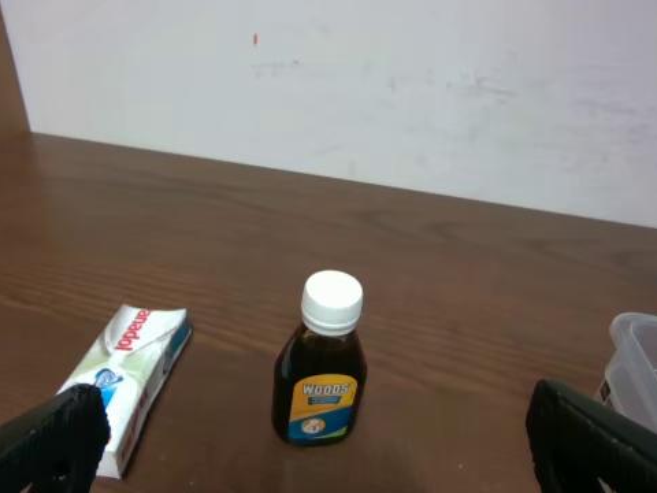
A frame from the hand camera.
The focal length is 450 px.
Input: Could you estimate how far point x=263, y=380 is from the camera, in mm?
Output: 306 millimetres.
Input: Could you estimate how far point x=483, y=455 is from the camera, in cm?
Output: 27.8 centimetres.
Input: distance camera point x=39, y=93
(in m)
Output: 0.615 metres.
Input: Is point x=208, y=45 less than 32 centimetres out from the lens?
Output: No.
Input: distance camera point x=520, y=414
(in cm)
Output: 30.8 centimetres.
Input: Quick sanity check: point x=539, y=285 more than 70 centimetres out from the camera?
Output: No.
